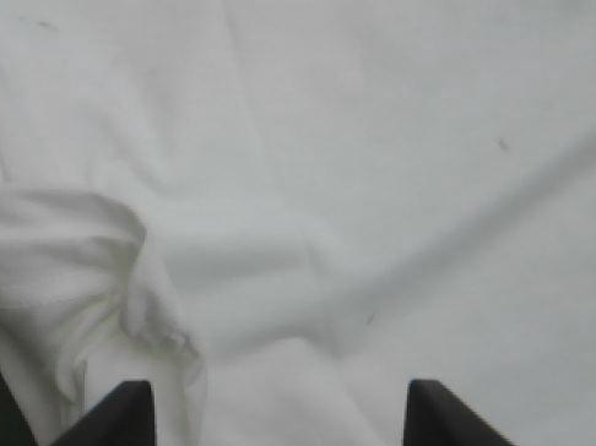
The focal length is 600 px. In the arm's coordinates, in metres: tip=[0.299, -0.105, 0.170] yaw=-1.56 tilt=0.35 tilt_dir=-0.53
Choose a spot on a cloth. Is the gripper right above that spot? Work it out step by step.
Cloth: pixel (275, 211)
Spot straight below the gripper: (235, 340)
Error right in the image ≈ 0.015 m
Error up in the image ≈ 0.044 m
Image right, in the arm's axes = (cos(yaw), sin(yaw)) = (cos(-1.56), sin(-1.56)) = (0.011, -1.000)
Image up, in the arm's axes = (-sin(yaw), cos(yaw)) = (1.000, 0.011)
Move = error right × image right + error up × image up = 0.015 × (0.011, -1.000) + 0.044 × (1.000, 0.011) = (0.044, -0.015) m
Goal = tip + move = (0.299, -0.105) + (0.044, -0.015) = (0.343, -0.120) m
Length of the move = √(0.044² + (-0.015)²) = 0.046 m
Lined up (within 0.02 m)? 0.046 ≥ 0.02, so no
